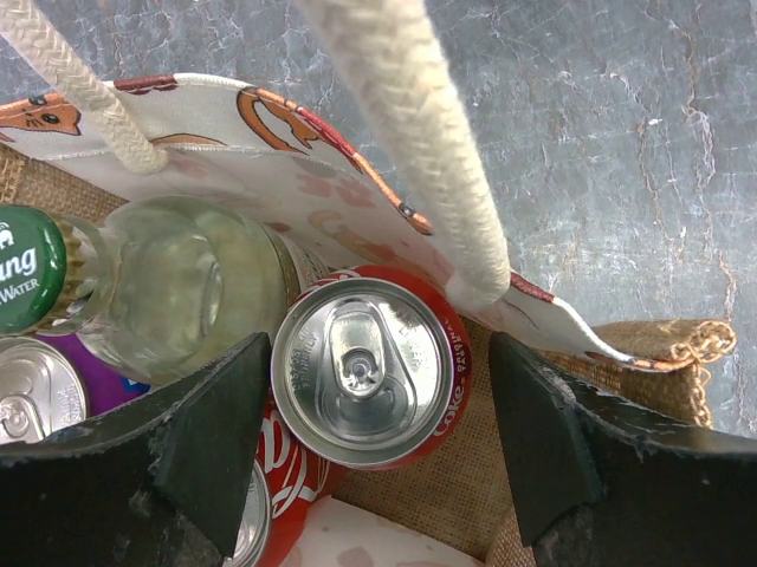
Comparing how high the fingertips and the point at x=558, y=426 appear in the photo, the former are higher.
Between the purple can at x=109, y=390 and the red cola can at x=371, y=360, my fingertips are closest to the red cola can.
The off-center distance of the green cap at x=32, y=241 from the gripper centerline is 6.8 centimetres left.
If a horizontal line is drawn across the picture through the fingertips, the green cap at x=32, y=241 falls above it.
